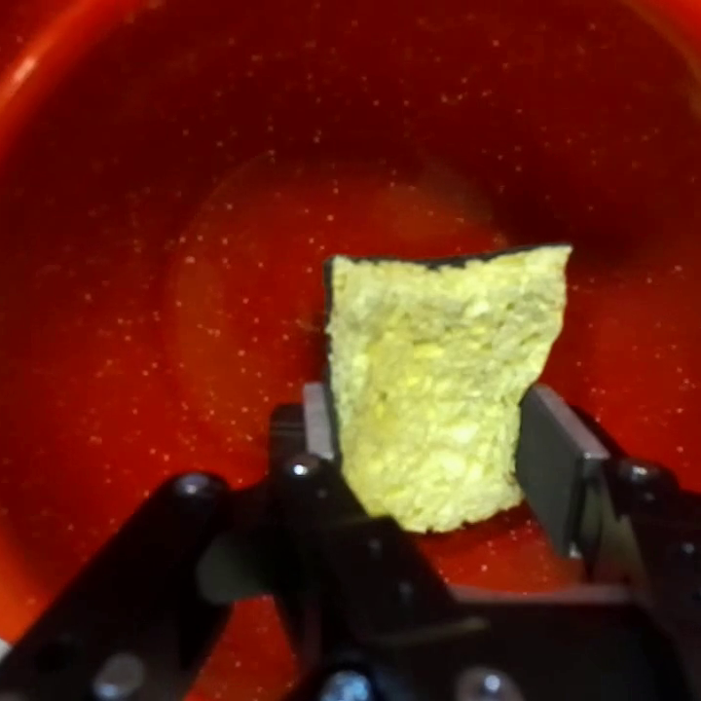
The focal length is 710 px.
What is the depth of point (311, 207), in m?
0.171
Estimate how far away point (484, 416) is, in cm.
15.9
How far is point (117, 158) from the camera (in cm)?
14.9
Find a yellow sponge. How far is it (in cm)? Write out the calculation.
Position in the image: (447, 380)
Edges: (447, 261), (458, 528)
Size in pixels = sqrt((458 - 447)^2 + (528 - 261)^2) = 267 px
Real size ≈ 6.2 cm
Distance from the camera = focal length * real size / size in pixels = 710 * 6.2 / 267 = 16.5 cm
